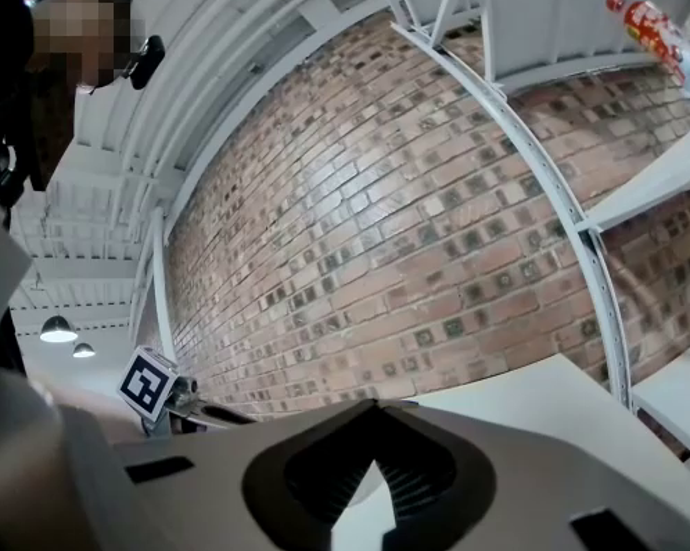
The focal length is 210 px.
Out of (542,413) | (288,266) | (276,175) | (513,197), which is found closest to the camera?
(542,413)

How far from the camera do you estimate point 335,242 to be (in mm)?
643

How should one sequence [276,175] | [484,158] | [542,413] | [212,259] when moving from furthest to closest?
[212,259]
[276,175]
[484,158]
[542,413]

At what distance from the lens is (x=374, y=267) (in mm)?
567

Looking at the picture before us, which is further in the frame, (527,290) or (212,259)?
(212,259)

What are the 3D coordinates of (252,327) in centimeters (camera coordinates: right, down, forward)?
(-40.7, 22.0, 87.8)

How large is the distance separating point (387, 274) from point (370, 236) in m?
0.12

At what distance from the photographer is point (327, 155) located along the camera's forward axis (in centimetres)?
68.3

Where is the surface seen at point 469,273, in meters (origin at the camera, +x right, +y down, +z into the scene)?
(0.284, -0.009, 0.432)

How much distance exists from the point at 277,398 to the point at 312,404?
0.20 metres

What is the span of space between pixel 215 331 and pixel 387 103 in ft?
4.37

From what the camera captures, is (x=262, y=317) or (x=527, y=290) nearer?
(x=527, y=290)

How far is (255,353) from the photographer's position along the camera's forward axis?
87.0 centimetres

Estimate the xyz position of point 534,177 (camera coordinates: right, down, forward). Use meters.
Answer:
(0.423, -0.241, 0.349)

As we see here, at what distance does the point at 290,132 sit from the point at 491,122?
0.75 metres

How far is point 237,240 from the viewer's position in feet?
3.19

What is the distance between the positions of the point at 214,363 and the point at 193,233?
89.4cm

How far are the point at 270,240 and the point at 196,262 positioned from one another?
84.8 cm

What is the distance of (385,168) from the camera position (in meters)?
0.56

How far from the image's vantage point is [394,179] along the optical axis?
54.6 centimetres

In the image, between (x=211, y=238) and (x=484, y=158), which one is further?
(x=211, y=238)

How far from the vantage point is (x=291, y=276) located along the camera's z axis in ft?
2.45

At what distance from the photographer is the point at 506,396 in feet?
0.94
